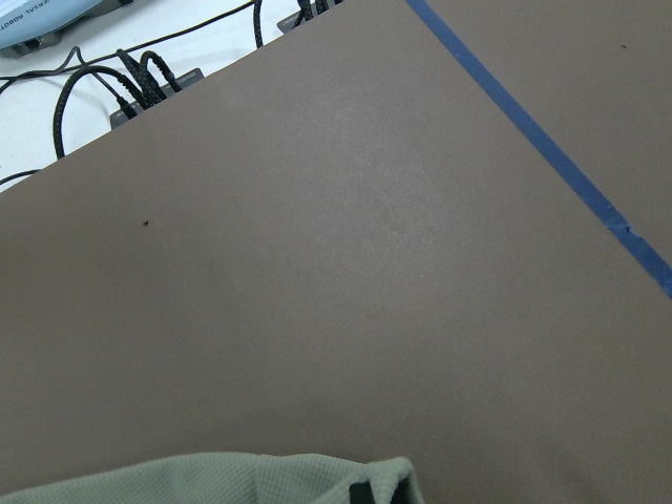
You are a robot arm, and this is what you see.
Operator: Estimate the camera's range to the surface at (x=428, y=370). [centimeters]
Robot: 23.1 centimeters
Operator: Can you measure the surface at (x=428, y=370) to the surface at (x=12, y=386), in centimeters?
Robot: 22.3 centimeters
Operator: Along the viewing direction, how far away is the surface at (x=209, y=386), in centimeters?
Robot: 24.5 centimeters
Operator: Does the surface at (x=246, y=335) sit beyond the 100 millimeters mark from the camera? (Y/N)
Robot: Y
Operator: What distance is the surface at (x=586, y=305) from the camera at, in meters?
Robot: 0.230 meters
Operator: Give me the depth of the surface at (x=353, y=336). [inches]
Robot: 9.6 inches
